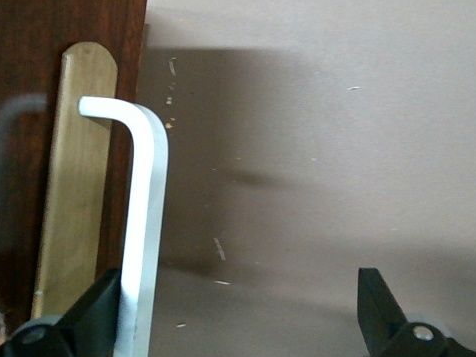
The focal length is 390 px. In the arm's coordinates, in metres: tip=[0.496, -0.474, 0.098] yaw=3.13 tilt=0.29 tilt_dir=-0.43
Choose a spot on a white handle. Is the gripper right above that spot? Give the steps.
White handle: at (140, 120)
Where the gripper would land: (296, 223)
Error right in the image ≈ -0.028 m
Error up in the image ≈ 0.066 m
Image right, in the arm's axes = (cos(yaw), sin(yaw)) = (cos(3.13), sin(3.13)) = (-1.000, 0.012)
Image up, in the arm's axes = (-sin(yaw), cos(yaw)) = (-0.012, -1.000)
Move = error right · image right + error up · image up = -0.028 · (-1.000, 0.012) + 0.066 · (-0.012, -1.000) = (0.027, -0.066) m
Target = tip + move = (0.496, -0.474) + (0.027, -0.066) = (0.523, -0.540) m
Length of the move = √(0.027² + (-0.066)²) = 0.071 m
Lined up (within 0.02 m)? 0.071 ≥ 0.02, so no
